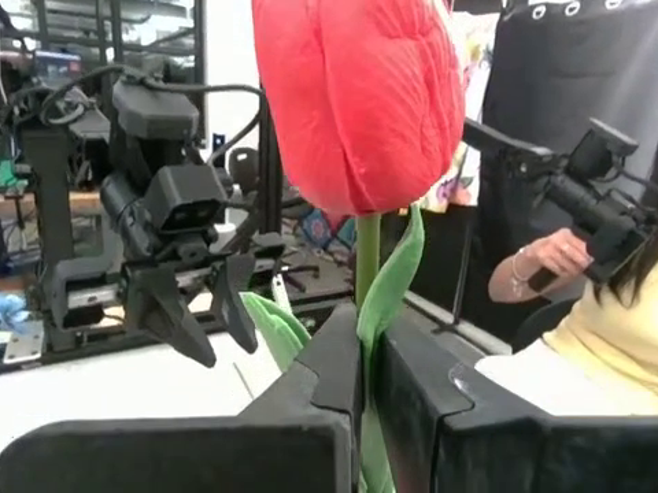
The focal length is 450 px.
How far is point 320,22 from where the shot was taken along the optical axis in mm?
77

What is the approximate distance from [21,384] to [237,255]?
0.53 meters

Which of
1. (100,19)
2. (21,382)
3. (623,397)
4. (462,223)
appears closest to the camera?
(21,382)

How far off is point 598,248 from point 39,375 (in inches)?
34.59

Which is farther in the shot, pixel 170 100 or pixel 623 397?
pixel 623 397

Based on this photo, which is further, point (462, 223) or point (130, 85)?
point (462, 223)

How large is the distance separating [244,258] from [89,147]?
178mm

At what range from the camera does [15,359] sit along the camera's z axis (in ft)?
2.29

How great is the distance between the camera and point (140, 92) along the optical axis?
348 millimetres

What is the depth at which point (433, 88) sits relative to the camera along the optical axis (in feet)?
0.27

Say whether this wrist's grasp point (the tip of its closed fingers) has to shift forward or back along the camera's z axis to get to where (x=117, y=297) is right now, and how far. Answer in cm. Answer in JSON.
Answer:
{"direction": "forward", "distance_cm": 21.1}

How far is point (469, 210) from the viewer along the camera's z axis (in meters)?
2.78

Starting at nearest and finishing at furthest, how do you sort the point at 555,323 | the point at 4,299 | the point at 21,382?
the point at 4,299 < the point at 21,382 < the point at 555,323

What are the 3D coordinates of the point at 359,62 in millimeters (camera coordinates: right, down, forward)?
(5, -32, 78)

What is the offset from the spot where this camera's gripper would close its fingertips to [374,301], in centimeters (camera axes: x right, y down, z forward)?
(0.0, -0.9, -1.7)

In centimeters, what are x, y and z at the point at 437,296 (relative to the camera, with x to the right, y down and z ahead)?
(77.1, 35.4, 314.5)

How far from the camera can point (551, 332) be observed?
943 millimetres

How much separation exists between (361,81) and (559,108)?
2.64m

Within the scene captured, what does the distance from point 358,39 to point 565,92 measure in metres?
2.64

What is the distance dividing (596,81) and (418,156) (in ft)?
8.40

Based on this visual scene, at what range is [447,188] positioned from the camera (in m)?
2.85

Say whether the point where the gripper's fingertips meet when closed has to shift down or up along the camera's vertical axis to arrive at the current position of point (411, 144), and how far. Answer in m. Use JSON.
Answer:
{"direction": "up", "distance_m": 0.039}

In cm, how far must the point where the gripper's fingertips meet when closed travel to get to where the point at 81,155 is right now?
39.2

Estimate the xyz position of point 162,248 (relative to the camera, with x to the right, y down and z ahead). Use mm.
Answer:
(-127, 2, 337)

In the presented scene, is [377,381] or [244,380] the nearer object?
[377,381]

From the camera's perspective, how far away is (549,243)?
716 mm

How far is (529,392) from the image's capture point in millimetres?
765
